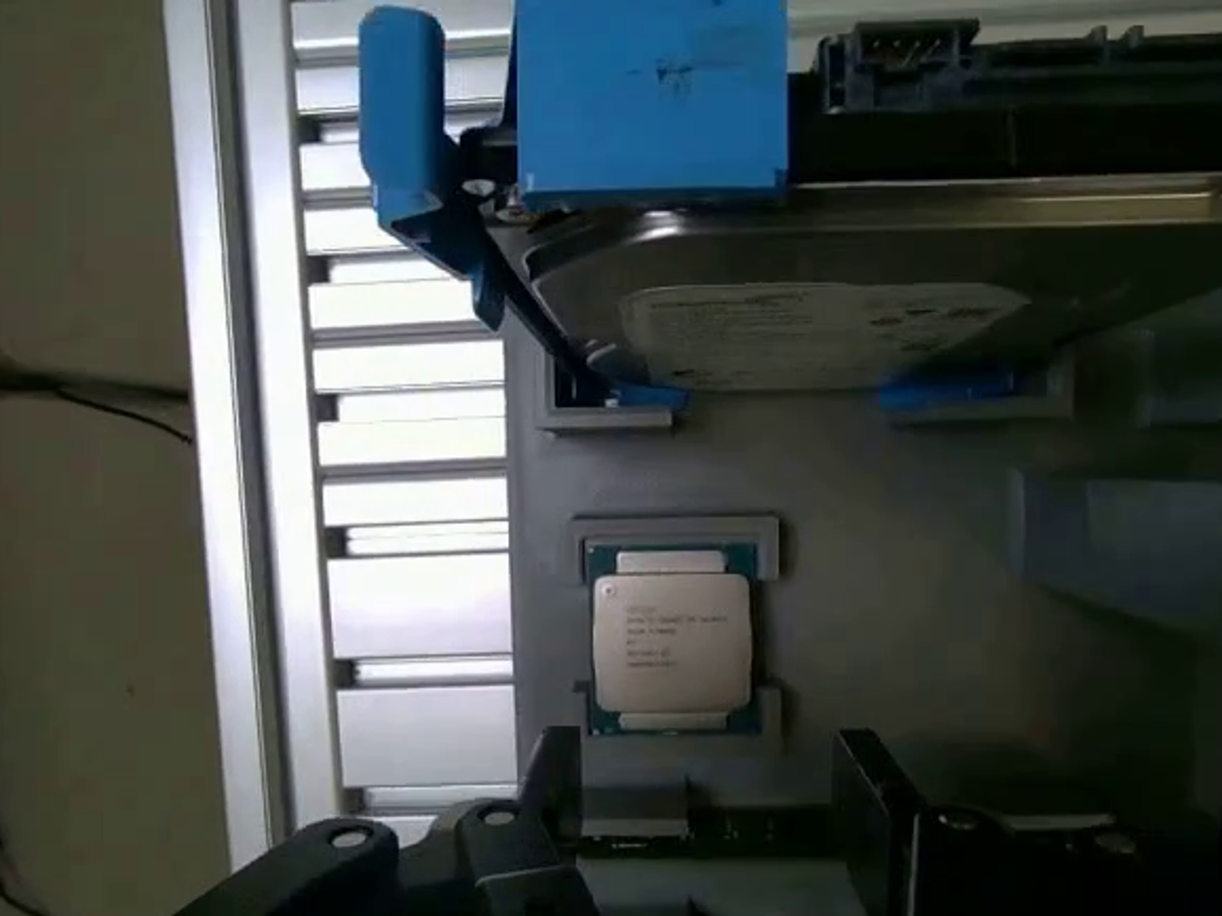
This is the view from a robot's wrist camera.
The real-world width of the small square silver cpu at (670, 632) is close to 4.2 centimeters.
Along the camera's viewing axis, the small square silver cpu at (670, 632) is 22.1 centimeters out.
